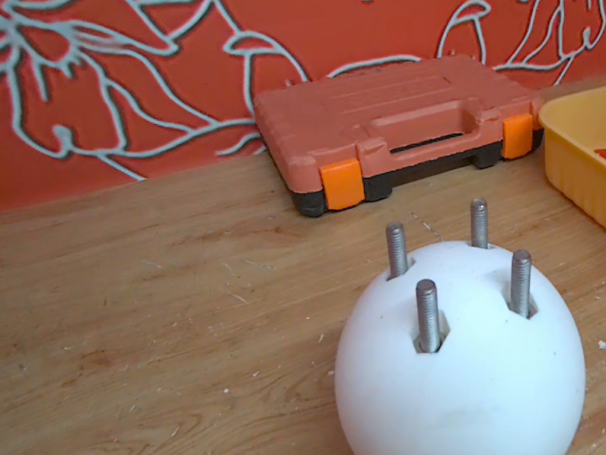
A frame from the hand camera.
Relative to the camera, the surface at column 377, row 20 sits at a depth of 60.5 centimetres.
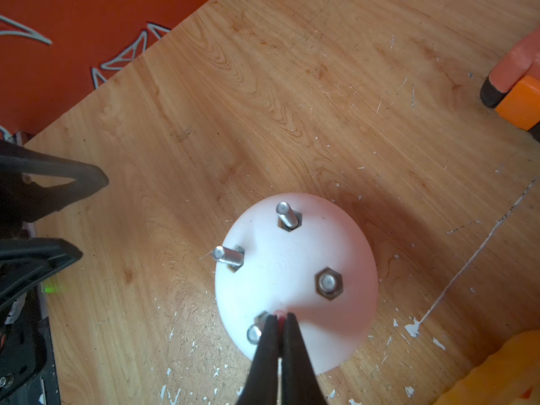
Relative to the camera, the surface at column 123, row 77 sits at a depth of 42.2 centimetres.
